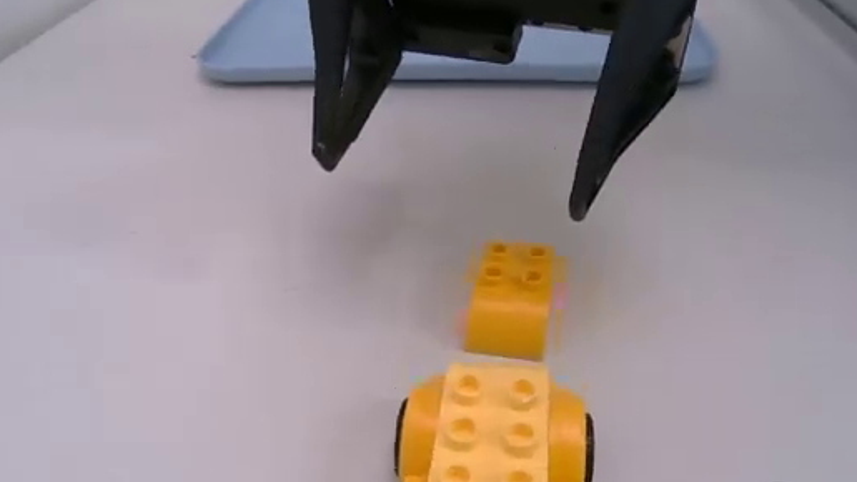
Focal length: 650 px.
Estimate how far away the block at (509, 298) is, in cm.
25.7
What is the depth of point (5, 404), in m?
0.248
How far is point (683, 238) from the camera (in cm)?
31.7
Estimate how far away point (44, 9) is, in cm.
58.9
